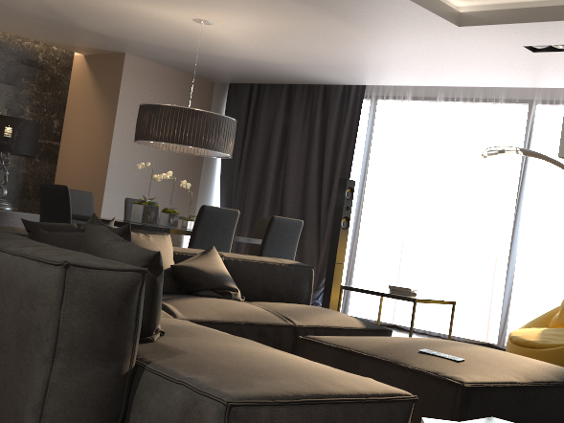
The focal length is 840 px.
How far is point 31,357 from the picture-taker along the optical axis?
2560mm

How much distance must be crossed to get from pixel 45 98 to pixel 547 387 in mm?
7560

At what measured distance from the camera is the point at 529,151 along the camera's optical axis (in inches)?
256

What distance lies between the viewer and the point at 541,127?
7999 mm

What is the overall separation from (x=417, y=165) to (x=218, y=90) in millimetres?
2797

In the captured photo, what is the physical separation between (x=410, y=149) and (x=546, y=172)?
1594 millimetres

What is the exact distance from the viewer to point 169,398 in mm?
2506

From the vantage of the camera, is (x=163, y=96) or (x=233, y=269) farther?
(x=163, y=96)

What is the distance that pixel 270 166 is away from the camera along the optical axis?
9735mm

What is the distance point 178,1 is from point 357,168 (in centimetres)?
328

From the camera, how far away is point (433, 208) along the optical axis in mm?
8686

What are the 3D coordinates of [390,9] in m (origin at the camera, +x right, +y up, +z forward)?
(0.76, 1.42, 5.86)

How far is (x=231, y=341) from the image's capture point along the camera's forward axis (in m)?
3.12

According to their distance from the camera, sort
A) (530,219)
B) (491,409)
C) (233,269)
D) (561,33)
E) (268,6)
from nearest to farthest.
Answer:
(491,409)
(233,269)
(561,33)
(268,6)
(530,219)

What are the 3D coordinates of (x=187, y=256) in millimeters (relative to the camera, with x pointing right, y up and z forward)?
(-528, -258, 4883)

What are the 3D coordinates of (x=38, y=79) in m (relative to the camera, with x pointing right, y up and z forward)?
(-2.62, 1.44, 9.62)

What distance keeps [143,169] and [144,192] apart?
26cm

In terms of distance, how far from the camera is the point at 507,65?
22.7ft

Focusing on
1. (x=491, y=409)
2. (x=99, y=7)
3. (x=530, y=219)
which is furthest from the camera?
(x=530, y=219)

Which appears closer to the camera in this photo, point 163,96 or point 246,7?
point 246,7

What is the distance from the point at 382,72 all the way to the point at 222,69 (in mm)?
2018

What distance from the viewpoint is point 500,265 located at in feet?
26.7

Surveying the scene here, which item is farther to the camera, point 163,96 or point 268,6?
point 163,96
